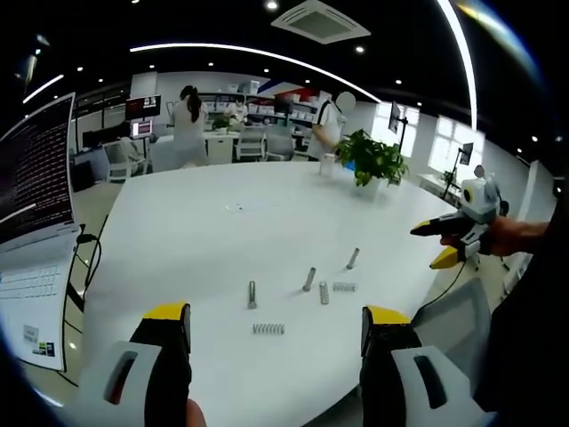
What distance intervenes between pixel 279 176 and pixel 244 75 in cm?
553.3

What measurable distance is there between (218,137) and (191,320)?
9.593 feet

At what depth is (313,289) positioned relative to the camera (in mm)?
372

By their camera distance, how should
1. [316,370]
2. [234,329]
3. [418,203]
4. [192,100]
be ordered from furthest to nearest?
[192,100] → [418,203] → [234,329] → [316,370]

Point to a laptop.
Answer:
[36,223]

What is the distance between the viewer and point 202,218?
555 mm

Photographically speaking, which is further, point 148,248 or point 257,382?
point 148,248

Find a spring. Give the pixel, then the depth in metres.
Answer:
(268,330), 0.280 metres

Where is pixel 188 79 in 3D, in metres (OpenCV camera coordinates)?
(-2.578, -4.020, 3.741)

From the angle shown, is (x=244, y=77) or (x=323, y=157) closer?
(x=323, y=157)

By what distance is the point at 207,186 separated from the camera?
78.2cm

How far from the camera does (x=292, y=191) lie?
0.837 m

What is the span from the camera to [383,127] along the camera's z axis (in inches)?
190.32

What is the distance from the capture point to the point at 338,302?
13.56 inches

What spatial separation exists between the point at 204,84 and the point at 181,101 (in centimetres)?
343.5

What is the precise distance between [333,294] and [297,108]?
19.595ft

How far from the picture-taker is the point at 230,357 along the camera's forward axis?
0.227 meters

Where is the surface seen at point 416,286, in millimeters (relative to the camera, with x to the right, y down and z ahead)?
(366, 175, 386)

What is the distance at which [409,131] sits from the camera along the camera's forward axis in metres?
4.168
